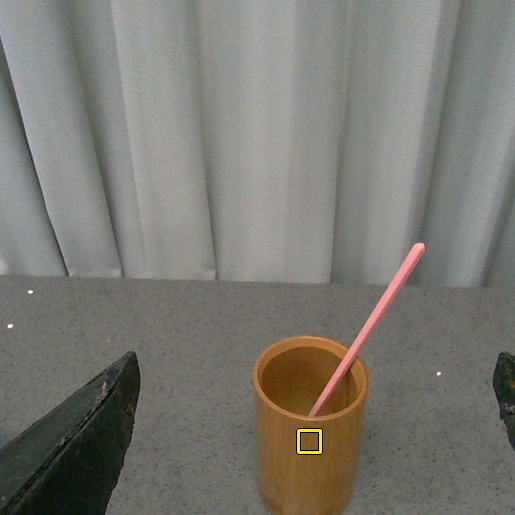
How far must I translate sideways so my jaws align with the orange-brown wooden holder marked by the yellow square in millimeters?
15 to the right

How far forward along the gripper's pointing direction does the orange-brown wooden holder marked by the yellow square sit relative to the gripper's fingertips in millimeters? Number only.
112

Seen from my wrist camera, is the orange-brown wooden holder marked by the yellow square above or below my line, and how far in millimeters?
173 down

